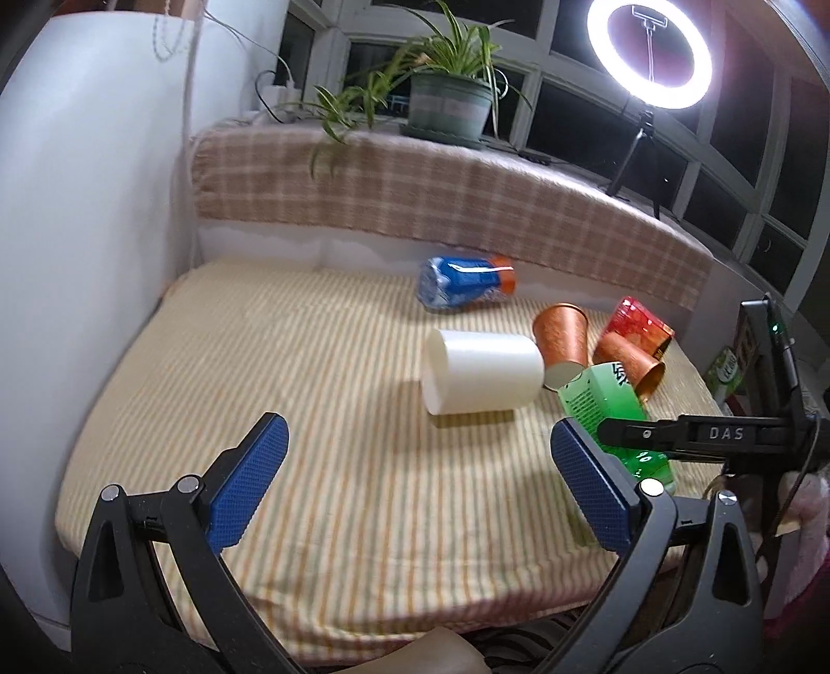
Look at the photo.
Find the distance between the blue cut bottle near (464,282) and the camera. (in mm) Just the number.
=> 384
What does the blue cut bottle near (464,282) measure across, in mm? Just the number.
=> 61
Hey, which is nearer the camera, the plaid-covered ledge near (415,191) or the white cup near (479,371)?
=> white cup
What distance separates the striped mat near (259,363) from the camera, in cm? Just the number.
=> 28.6
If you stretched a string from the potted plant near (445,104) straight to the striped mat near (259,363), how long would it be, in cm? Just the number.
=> 43.8
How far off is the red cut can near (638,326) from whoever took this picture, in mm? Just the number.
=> 357
